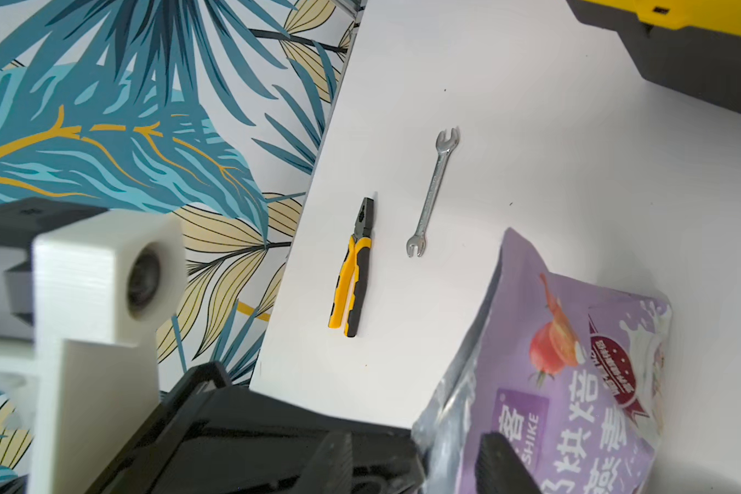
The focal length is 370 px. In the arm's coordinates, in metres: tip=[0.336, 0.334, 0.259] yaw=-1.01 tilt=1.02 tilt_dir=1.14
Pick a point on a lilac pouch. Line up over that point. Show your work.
Lilac pouch: pixel (551, 379)
Where the gripper would land: (523, 428)
Error right in the image ≈ 0.009 m
Error up in the image ≈ 0.017 m
Image right, in the arm's axes = (cos(yaw), sin(yaw)) = (cos(-1.01), sin(-1.01)) = (0.532, -0.847)
Image up, in the arm's axes = (-sin(yaw), cos(yaw)) = (0.847, 0.532)
Move = error right · image right + error up · image up = 0.009 · (0.532, -0.847) + 0.017 · (0.847, 0.532) = (0.019, 0.001) m
New position = tip + move = (0.336, 0.334) + (0.019, 0.001) = (0.355, 0.335) m
Length of the move = √(0.019² + 0.001²) = 0.019 m
Lined up before the move (within 0.02 m)? 0.019 < 0.02, so yes
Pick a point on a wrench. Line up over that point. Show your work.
Wrench: pixel (445, 143)
Where the gripper would land: (523, 428)
Error right in the image ≈ -0.157 m
Error up in the image ≈ 0.263 m
Image right, in the arm's axes = (cos(yaw), sin(yaw)) = (cos(-1.01), sin(-1.01)) = (0.532, -0.847)
Image up, in the arm's axes = (-sin(yaw), cos(yaw)) = (0.847, 0.532)
Move = error right · image right + error up · image up = -0.157 · (0.532, -0.847) + 0.263 · (0.847, 0.532) = (0.139, 0.273) m
New position = tip + move = (0.336, 0.334) + (0.139, 0.273) = (0.475, 0.607) m
Length of the move = √(0.139² + 0.273²) = 0.306 m
Lined up before the move (within 0.02 m)? 0.306 ≥ 0.02, so no
